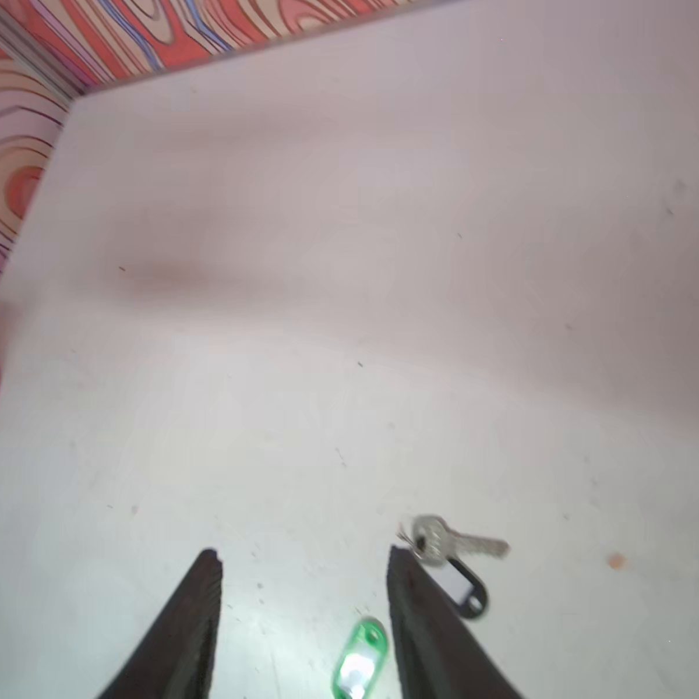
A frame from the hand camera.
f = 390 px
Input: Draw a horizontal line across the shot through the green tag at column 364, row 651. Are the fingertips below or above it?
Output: In the shot, the fingertips are above the green tag at column 364, row 651.
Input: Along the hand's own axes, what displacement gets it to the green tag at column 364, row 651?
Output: Shift 1.7 inches right, 7.1 inches down and 3.0 inches forward.
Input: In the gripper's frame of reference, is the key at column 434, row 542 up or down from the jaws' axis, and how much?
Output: In the end effector's frame, the vertical correction needed to align with the key at column 434, row 542 is 4.7 inches down.
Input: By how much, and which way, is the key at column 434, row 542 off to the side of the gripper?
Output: Should be 3.4 inches right.
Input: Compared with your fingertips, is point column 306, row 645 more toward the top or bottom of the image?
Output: Point column 306, row 645 is nearer the bottom of the image than the fingertips.
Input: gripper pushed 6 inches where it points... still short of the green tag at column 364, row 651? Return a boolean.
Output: false
